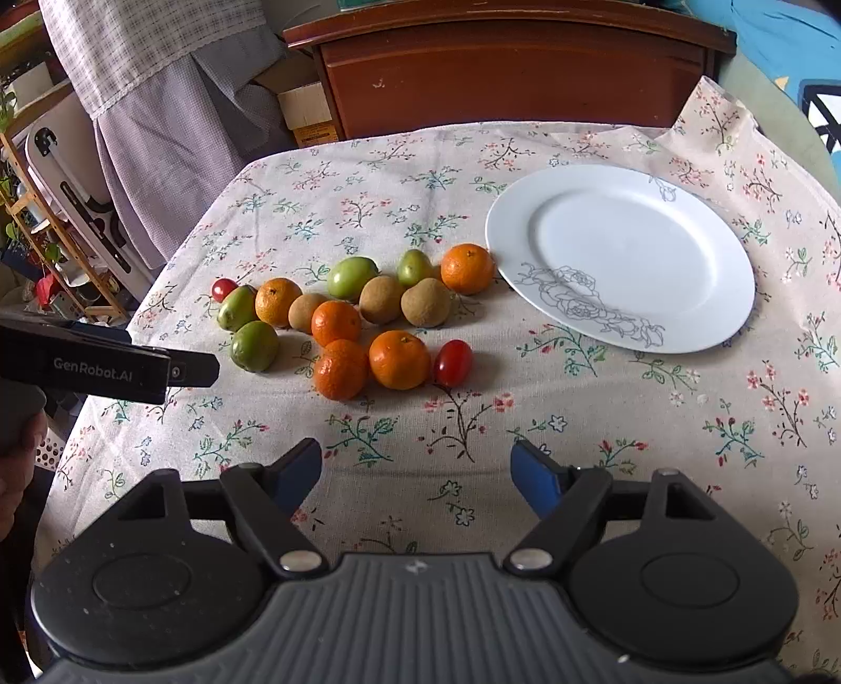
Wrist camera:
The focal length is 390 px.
[request] For someone facing the lens head-on, which arm, right or left, would have to reach across their body to touch the white plate at pixel column 611, row 250?
[reply] right
[request] Where would the white plate at pixel column 611, row 250 land, bottom or top, once the image is given a quarter-turn clockwise?
[reply] bottom
